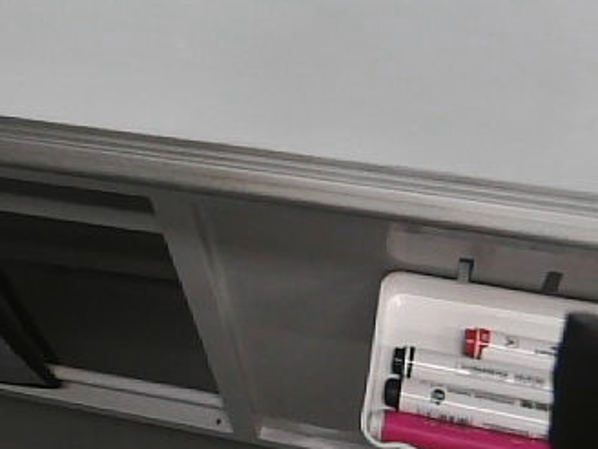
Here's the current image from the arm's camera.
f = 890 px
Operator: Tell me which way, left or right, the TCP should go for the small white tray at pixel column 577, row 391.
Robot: Right.
